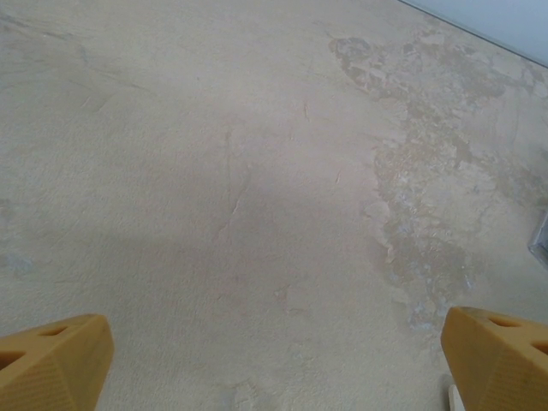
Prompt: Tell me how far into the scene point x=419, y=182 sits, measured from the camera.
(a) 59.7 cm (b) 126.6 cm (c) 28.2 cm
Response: c

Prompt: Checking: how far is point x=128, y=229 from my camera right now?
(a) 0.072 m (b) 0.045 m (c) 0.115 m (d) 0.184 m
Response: d

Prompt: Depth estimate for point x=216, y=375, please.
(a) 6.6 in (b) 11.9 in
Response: a

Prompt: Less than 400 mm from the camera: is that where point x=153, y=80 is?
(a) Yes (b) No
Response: a

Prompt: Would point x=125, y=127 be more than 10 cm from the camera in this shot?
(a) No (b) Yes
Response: b

